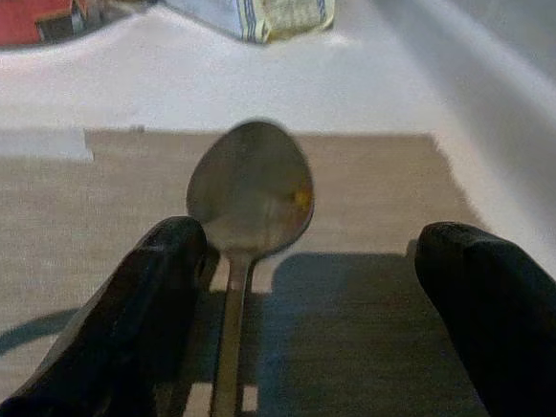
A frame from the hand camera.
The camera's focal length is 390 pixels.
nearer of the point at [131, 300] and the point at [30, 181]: the point at [131, 300]
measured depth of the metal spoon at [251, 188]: 12.7 cm
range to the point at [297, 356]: 9.3 cm
